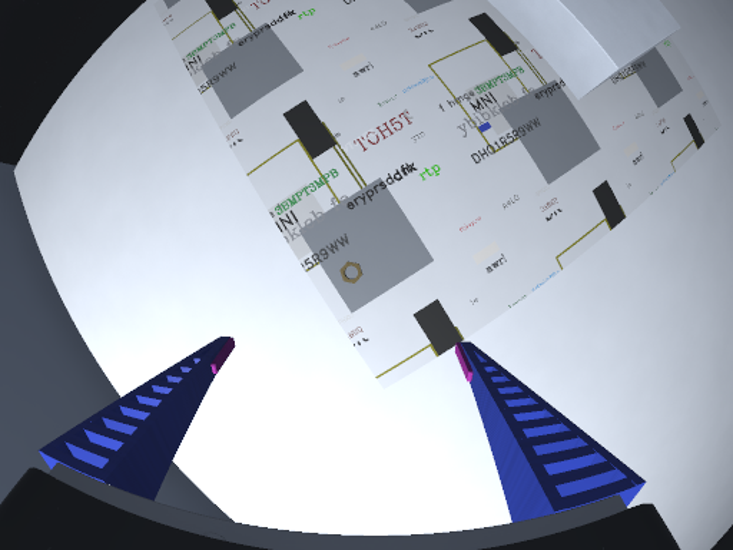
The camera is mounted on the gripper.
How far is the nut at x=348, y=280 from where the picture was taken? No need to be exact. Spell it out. Two hundred fifteen millimetres
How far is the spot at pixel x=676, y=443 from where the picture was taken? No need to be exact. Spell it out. Two hundred twenty millimetres
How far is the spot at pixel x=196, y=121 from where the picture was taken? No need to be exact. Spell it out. Two hundred twenty millimetres
